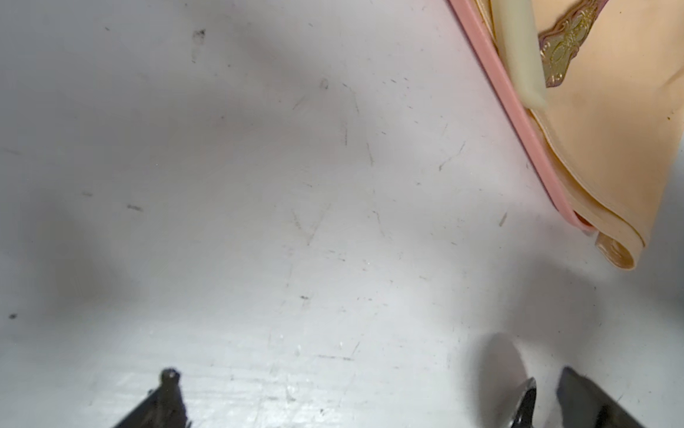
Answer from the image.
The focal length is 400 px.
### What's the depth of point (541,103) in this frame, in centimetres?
17.7

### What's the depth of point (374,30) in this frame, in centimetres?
15.0

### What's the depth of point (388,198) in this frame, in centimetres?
16.3

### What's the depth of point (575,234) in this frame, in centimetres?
23.4

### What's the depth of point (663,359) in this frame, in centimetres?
31.7

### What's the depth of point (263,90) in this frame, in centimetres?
13.3

